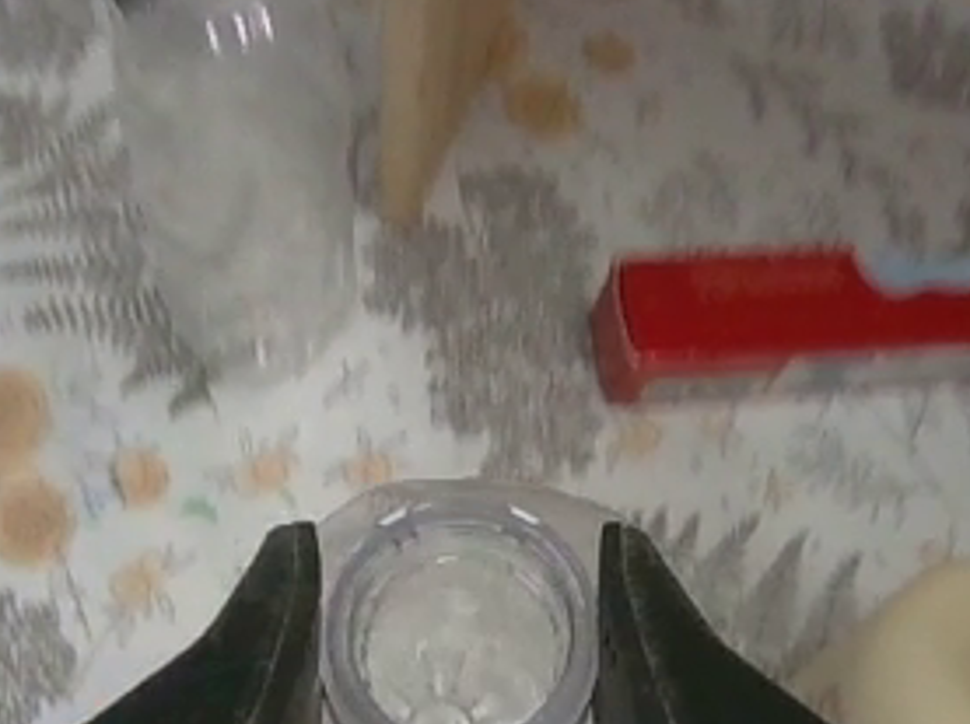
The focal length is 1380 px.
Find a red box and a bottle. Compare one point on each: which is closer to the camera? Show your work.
Red box: at (779, 320), depth ≈ 45.9 cm
Bottle: at (232, 124), depth ≈ 35.5 cm
Depths: 35.5 < 45.9
Answer: bottle
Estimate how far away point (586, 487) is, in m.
0.480
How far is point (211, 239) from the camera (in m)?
0.396
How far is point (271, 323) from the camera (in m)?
0.451
